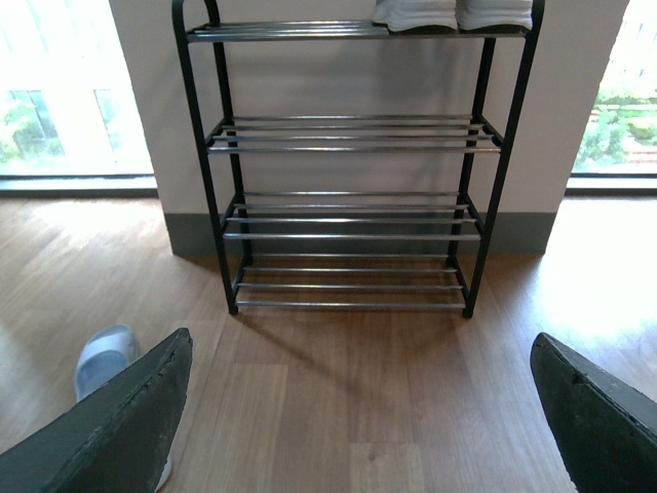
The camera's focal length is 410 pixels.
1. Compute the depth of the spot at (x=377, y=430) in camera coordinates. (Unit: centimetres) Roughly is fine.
Its depth is about 64 cm.
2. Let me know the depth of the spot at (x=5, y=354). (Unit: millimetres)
777 mm.
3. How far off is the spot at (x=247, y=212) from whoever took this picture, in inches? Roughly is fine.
Roughly 39 in.
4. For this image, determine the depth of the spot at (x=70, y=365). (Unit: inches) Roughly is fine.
Around 30 in.
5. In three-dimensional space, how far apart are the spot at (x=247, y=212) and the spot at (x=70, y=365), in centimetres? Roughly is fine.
Looks like 48 cm.
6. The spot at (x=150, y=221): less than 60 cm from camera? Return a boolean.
False
